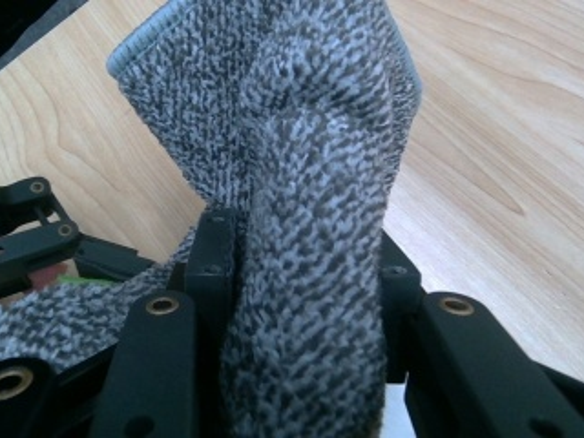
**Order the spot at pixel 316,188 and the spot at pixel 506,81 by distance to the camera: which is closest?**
The spot at pixel 316,188

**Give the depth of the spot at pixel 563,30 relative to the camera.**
229 millimetres

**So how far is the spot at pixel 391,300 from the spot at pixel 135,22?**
273 millimetres

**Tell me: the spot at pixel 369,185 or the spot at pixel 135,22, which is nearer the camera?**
The spot at pixel 369,185

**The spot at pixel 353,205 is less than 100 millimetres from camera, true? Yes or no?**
Yes

